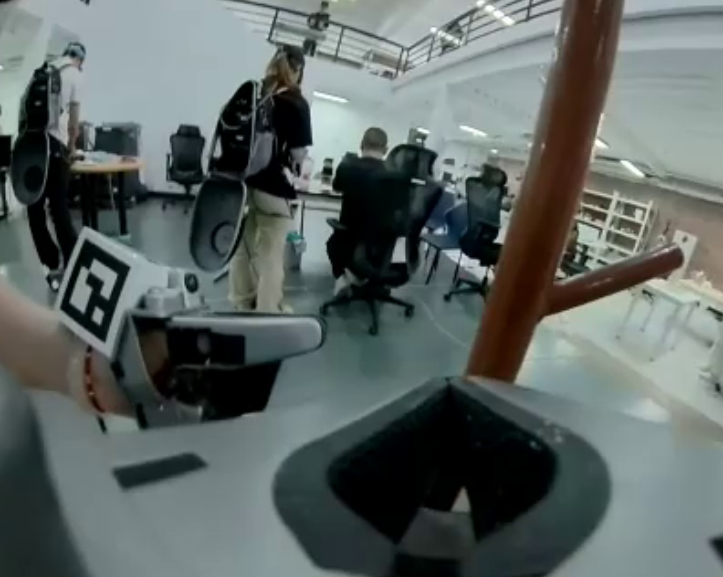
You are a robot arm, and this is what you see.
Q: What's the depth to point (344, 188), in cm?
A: 173.7
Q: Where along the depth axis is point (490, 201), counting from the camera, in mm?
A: 2110
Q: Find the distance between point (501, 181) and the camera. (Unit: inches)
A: 82.7
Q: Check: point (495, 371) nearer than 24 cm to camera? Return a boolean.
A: True
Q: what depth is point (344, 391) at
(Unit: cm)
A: 151.4
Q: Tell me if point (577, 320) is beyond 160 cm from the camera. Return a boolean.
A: True
